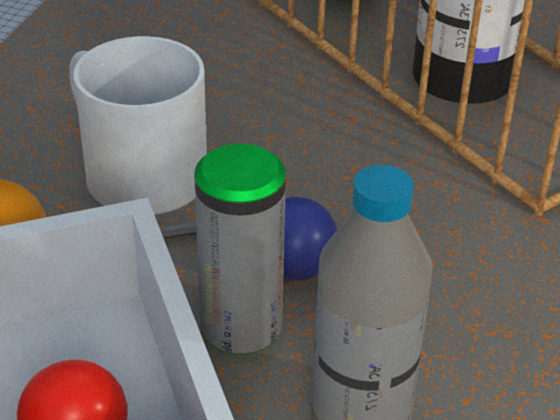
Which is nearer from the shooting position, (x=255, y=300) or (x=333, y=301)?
(x=333, y=301)

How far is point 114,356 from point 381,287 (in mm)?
214

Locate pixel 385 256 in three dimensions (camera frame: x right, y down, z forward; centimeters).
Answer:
(5.3, 2.4, 56.4)

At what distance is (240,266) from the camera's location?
656mm

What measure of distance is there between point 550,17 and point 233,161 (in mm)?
508

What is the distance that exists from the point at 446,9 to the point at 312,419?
14.81 inches

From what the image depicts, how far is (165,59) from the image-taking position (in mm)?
828

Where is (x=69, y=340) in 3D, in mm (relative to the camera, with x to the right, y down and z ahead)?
(-135, 84, 713)

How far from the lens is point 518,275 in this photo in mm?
772

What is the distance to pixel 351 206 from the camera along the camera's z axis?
2.709 ft

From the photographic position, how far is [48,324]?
72.4 cm

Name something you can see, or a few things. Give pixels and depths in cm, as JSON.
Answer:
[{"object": "bottle", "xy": [371, 304], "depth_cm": 57.1}, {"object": "can", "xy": [241, 247], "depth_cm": 64.6}]

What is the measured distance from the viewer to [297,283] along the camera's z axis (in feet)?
2.499

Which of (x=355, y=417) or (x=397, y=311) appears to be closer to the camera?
(x=397, y=311)

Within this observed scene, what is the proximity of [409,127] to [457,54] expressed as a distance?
70 mm

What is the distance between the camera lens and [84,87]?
807 mm

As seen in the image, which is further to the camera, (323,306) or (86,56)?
(86,56)

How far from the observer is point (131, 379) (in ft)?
2.261
